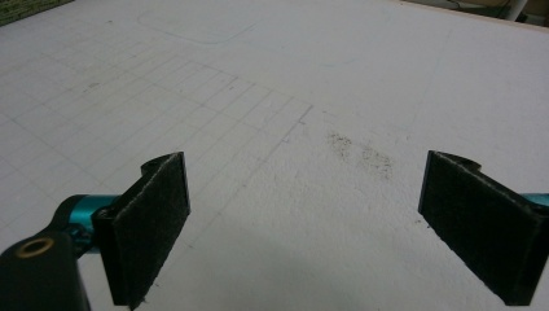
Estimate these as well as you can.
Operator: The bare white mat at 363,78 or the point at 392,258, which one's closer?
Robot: point at 392,258
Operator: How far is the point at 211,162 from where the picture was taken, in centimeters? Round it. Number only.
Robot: 19
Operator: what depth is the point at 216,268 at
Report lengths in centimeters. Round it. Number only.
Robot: 14
